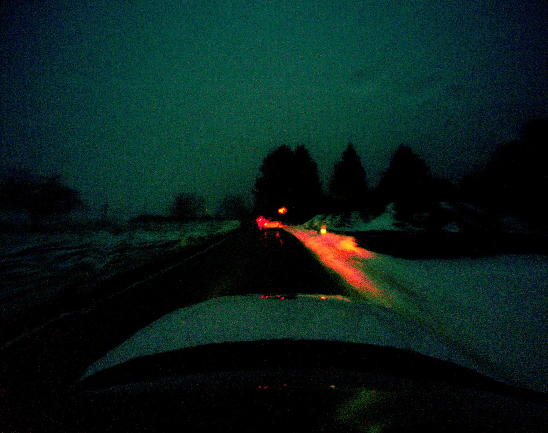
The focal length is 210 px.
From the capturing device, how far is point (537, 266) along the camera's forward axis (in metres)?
6.72

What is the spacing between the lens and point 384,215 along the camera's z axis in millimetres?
12951

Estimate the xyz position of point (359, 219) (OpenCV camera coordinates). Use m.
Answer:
(8.72, 0.45, 22.02)

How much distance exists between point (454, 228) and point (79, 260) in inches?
670

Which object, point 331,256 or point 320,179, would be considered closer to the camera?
point 331,256

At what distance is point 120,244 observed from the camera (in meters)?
11.3

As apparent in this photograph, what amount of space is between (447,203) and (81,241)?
22600mm

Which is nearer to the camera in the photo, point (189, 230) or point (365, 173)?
point (189, 230)

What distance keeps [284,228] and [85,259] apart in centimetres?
1713

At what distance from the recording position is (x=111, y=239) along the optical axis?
14.3 m

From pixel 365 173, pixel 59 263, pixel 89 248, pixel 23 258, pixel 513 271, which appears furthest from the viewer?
pixel 365 173

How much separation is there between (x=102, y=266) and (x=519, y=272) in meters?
13.0

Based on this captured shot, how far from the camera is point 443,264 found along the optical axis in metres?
7.03

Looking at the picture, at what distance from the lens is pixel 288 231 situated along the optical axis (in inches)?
771

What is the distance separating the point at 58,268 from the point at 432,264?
38.7 feet

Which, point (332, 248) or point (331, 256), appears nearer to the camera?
point (331, 256)

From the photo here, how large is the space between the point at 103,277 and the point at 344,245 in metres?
7.24

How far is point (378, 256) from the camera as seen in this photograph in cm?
701

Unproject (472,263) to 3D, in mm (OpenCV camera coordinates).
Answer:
(6676, 1643, 7038)

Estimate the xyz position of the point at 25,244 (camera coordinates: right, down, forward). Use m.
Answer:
(-14.27, 1.63, 11.58)

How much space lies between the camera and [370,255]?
7.09 m

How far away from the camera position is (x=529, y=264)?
703 centimetres

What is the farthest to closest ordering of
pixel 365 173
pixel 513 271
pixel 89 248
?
pixel 365 173 > pixel 89 248 > pixel 513 271
